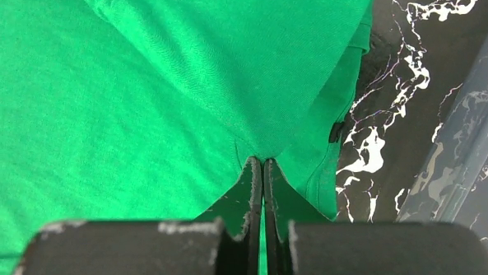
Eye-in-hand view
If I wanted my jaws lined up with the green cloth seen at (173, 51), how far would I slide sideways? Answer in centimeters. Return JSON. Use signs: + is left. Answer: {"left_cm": 5.6}
